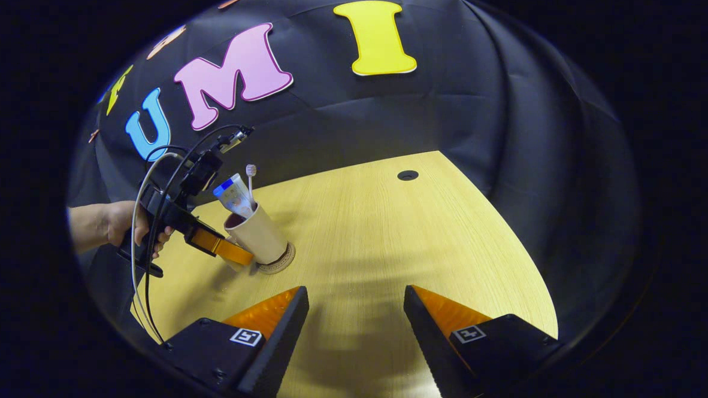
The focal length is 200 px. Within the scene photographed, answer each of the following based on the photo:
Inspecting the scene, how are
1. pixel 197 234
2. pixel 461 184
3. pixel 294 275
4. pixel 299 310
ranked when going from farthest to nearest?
1. pixel 461 184
2. pixel 294 275
3. pixel 197 234
4. pixel 299 310

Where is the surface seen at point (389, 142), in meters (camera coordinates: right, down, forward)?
(0.107, -0.196, 0.557)

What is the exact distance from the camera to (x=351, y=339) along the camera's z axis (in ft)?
0.608

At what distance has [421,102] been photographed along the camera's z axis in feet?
1.475

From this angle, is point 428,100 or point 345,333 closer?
point 345,333

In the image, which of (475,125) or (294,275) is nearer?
(294,275)

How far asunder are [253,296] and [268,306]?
0.783 feet

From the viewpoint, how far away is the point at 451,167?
47.8 cm

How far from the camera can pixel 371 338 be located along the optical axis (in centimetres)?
18.2

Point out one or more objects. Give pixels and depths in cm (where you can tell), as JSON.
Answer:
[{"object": "light wooden table", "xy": [382, 237], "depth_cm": 33.7}, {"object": "cup", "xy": [259, 234], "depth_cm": 28.9}, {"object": "toothbrush", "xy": [251, 173]}, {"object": "round woven coaster", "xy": [280, 264], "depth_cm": 32.2}]

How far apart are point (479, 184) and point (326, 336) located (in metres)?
0.652

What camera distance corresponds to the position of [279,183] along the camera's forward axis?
66.4 cm

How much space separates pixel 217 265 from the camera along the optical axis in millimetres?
359

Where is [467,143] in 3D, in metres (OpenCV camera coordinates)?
(0.358, -0.201, 0.511)

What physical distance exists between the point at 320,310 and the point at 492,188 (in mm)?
651

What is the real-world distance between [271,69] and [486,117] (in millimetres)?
631

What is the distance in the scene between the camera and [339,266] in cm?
30.2

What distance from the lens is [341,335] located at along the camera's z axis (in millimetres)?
193
